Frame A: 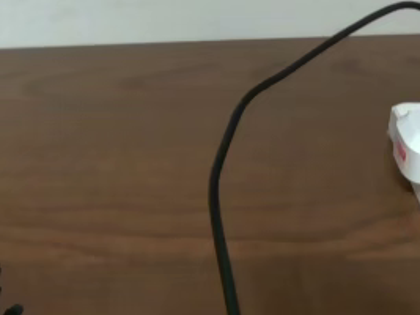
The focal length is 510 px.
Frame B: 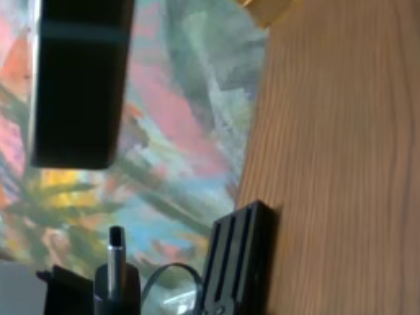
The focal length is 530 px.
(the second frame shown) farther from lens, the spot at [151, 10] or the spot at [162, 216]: the spot at [162, 216]
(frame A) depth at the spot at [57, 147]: 450mm
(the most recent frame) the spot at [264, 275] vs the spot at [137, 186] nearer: the spot at [264, 275]
